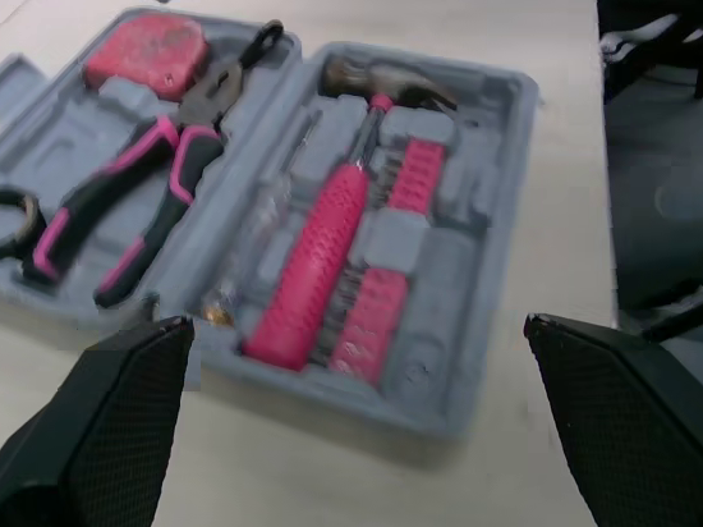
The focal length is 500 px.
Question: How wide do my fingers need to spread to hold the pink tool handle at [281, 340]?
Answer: 0.8 in

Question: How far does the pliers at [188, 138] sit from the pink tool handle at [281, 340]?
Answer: 4.7 in

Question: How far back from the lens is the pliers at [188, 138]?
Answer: 9.4 in

